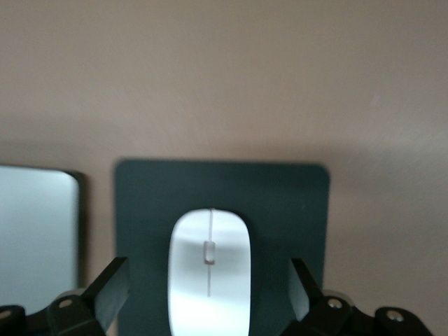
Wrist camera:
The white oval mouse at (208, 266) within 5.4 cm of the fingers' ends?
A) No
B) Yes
B)
